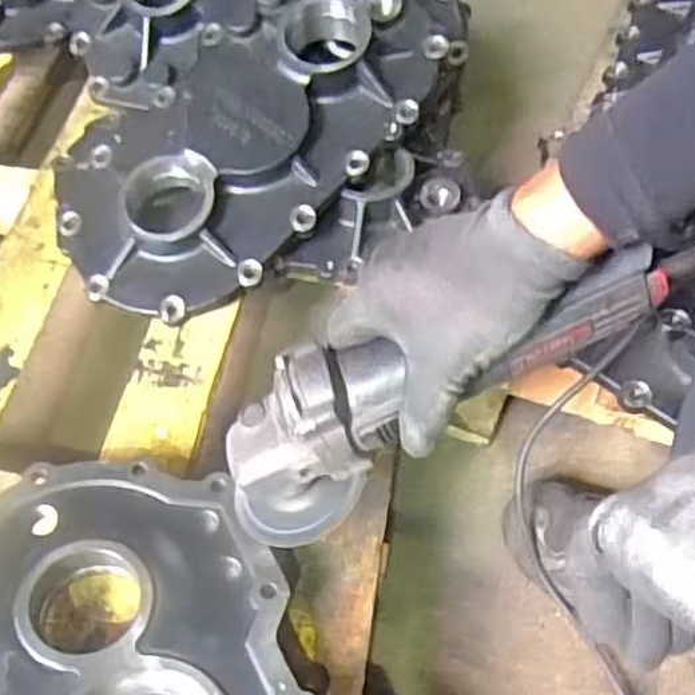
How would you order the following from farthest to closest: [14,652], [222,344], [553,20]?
[553,20]
[222,344]
[14,652]

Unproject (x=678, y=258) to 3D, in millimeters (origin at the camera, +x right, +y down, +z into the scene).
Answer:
(184, -47, 461)

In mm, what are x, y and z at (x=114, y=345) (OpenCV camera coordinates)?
(-241, 1, 824)

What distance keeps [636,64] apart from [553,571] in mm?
572

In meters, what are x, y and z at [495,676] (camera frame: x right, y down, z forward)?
(0.121, 0.269, 0.618)

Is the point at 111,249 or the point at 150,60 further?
the point at 150,60

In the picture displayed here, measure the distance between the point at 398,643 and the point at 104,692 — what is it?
9.87 inches

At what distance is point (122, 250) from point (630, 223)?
0.466m

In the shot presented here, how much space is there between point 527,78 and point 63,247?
2.234ft

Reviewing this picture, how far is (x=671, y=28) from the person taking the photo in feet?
3.104

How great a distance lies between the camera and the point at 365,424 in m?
0.447

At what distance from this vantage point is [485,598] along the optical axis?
0.666 meters

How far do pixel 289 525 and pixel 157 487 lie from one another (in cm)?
11.3

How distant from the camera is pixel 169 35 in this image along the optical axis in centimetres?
85.4

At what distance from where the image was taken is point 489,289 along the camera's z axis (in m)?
0.393

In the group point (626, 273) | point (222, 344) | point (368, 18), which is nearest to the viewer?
point (626, 273)

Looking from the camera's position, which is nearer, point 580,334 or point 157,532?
point 580,334

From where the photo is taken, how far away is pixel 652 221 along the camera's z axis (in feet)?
1.252

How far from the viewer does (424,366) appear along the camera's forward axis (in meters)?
0.423

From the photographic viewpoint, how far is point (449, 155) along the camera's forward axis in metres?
0.833

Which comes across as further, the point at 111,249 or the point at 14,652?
the point at 111,249

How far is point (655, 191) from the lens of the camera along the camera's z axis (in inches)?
14.67

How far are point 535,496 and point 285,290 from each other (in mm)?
341
